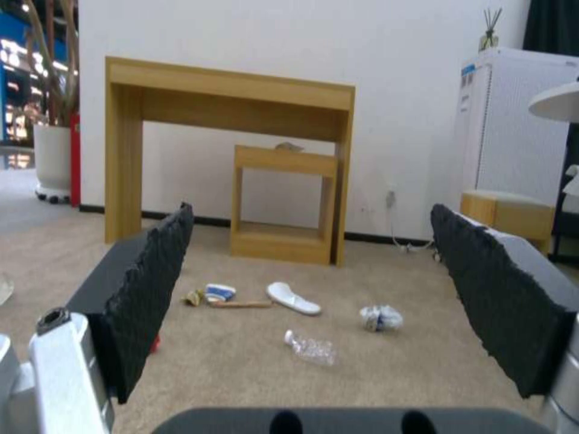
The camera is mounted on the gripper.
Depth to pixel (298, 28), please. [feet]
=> Approx. 7.1 ft
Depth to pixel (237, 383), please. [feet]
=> Approx. 2.5 ft
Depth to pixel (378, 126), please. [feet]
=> Approx. 7.4 ft
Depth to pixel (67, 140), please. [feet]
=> Approx. 7.7 ft
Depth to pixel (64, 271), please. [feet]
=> Approx. 4.1 ft
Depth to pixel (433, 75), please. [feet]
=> Approx. 7.3 ft
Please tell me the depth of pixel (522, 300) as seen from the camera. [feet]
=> Approx. 0.3 ft
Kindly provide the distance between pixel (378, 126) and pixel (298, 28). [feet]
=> Approx. 2.7 ft
